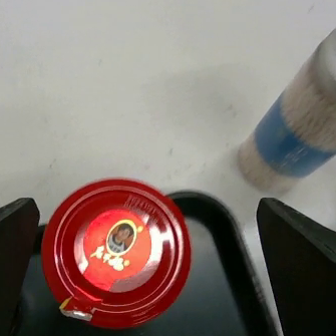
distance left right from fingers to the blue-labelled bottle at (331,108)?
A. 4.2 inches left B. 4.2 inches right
B.
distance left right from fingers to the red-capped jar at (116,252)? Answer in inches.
0.5 inches left
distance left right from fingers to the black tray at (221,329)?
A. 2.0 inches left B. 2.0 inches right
B.
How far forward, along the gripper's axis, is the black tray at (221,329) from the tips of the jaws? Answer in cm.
0.8 centimetres
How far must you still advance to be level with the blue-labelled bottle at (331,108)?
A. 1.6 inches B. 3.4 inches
B.
